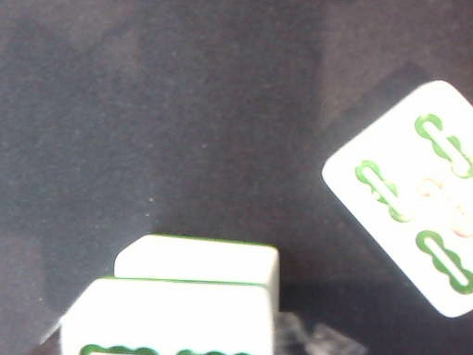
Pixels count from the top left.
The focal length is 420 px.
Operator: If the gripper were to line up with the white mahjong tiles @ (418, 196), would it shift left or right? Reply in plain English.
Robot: Right, as far as I can tell.
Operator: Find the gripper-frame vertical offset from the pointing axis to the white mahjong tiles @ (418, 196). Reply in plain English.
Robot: It's 1.1 inches up.
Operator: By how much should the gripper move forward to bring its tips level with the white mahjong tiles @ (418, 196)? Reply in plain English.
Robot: Roughly 0.6 inches.
